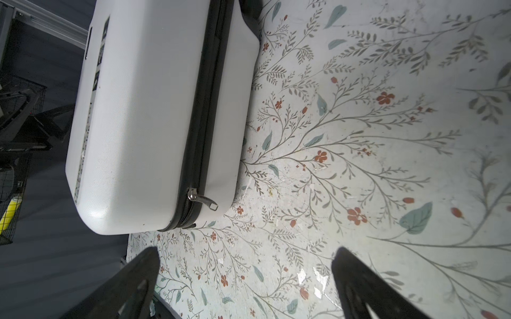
**With columns numbered from the right edge, is the column shift that would bring the luggage to the centre positive or negative?**
Negative.

**Suppose a hand presses on the camera-view right side of the luggage and shoves it sideways; will the luggage go away from the gripper or toward the gripper?**
Away from the gripper.

